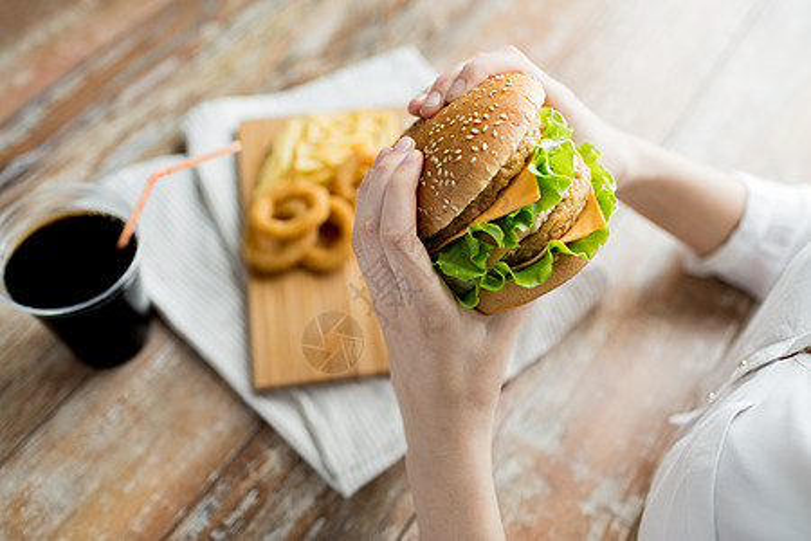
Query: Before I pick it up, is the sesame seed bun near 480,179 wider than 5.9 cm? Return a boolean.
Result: True
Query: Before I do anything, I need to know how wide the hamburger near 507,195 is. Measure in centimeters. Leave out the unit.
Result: 10.9
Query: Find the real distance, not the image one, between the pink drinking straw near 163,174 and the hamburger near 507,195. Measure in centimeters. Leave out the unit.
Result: 23.2
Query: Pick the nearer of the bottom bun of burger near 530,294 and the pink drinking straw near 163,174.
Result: bottom bun of burger
